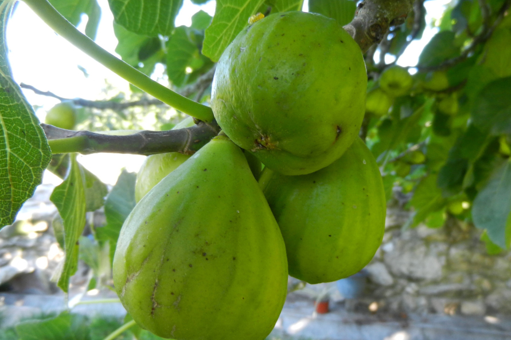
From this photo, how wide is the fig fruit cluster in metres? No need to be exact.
That'd be about 0.07 meters.
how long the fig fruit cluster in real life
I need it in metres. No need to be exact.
About 0.10 meters.
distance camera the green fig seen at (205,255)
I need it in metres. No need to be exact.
Estimated at 0.13 meters.
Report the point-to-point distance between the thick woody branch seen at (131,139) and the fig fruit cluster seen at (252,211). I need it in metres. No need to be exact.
The distance is about 0.05 meters.
